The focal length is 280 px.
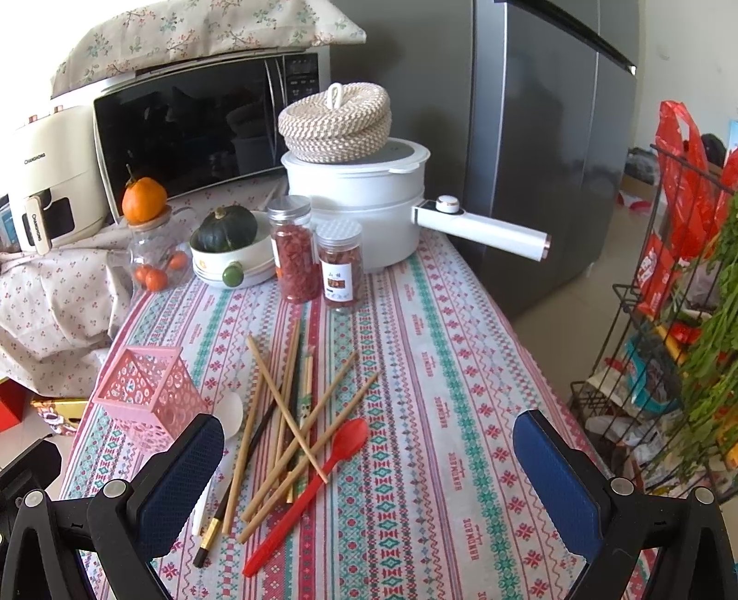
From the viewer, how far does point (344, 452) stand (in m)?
0.305

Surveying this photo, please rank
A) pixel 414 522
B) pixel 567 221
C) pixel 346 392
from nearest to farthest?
pixel 414 522
pixel 346 392
pixel 567 221

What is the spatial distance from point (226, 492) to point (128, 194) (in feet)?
1.541

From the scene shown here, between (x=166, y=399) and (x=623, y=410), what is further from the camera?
(x=623, y=410)

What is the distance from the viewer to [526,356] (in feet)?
1.332

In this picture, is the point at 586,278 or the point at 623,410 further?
the point at 586,278

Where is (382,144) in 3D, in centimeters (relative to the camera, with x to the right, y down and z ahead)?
(1.7, -24.6, 46.2)

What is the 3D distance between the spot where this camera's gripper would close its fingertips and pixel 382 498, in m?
0.195

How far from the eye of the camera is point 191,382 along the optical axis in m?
0.304

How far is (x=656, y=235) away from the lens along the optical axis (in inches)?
11.62

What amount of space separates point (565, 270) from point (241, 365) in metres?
1.116

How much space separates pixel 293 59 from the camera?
53.1 centimetres

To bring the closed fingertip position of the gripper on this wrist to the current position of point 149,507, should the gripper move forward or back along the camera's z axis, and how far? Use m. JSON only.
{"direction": "back", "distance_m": 0.073}

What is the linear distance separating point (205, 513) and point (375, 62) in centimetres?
91.6

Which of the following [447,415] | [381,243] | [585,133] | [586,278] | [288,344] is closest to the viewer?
[447,415]

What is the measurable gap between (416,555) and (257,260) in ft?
1.448

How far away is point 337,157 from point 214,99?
0.315 meters

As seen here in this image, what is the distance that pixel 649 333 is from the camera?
0.298 meters

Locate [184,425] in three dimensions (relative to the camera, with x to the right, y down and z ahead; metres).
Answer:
(-0.181, 0.112, 0.280)

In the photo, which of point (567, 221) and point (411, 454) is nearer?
point (411, 454)

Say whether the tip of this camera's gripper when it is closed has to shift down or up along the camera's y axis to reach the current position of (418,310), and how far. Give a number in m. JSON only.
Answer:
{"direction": "up", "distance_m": 0.035}

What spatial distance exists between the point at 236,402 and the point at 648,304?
0.501 meters

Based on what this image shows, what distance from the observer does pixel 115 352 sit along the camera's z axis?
0.403 metres

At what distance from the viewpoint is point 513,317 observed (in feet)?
3.062

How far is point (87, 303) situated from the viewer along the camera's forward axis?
1.743ft

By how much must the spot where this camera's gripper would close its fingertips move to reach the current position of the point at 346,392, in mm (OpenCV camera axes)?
(-28, 56, 244)

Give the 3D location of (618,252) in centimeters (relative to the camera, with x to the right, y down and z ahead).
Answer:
(130.4, -30.3, 141.8)
